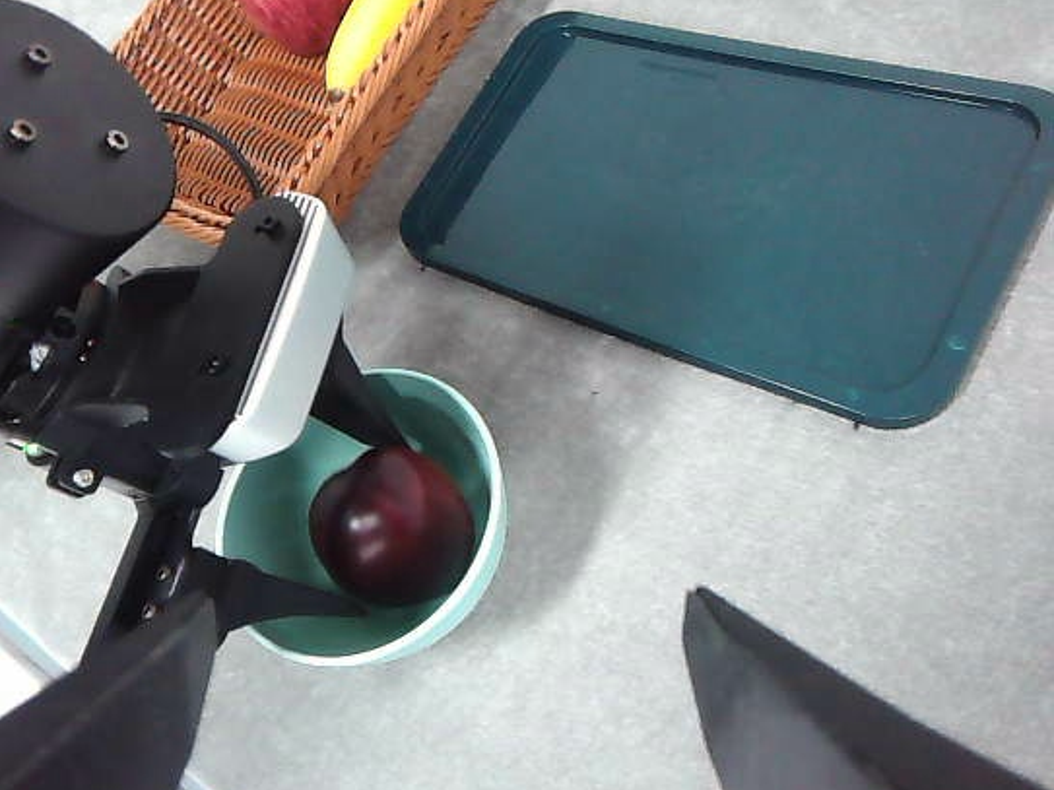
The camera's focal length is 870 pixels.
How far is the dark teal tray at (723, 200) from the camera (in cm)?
42.0
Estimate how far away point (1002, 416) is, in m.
0.319
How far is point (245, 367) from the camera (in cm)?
22.0
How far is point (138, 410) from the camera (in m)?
0.225
